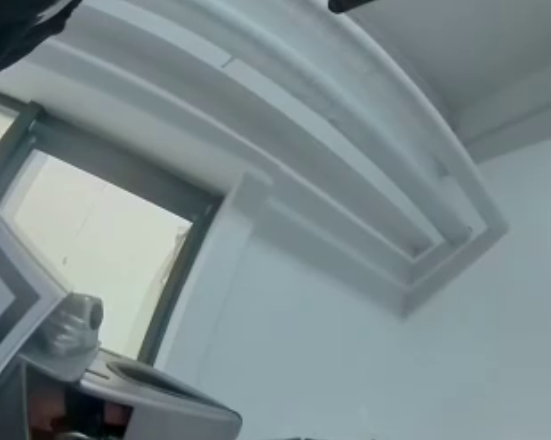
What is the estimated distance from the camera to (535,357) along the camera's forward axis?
23.97 inches

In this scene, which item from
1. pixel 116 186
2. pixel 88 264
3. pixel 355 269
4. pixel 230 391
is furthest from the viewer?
pixel 355 269

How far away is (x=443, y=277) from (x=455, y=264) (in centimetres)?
8.9

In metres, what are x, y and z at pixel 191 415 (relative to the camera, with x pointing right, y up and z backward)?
(-0.050, -0.104, -0.119)

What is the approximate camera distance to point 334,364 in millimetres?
966

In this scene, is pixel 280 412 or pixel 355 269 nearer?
pixel 280 412

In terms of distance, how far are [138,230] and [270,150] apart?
1.951 ft

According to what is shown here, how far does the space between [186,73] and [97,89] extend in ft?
0.964

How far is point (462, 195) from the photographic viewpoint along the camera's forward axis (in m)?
1.373

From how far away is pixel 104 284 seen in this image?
3.013ft

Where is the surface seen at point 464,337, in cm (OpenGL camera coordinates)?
(80.7, -45.4, -89.8)

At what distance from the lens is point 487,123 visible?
5.394 feet

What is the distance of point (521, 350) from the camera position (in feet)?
2.189

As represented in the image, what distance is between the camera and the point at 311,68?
82.8 centimetres

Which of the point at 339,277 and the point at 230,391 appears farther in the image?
the point at 339,277

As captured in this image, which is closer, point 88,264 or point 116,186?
point 88,264

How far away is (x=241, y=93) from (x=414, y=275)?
121.6 centimetres

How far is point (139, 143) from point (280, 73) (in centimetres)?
55.6

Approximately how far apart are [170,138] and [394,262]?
118.4 centimetres

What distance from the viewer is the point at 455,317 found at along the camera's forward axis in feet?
3.250

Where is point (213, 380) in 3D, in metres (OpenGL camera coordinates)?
(-0.212, -0.494, -0.739)

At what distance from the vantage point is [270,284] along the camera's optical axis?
95.4 cm

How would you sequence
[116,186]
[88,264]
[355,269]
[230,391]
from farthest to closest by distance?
[355,269] > [116,186] > [88,264] > [230,391]
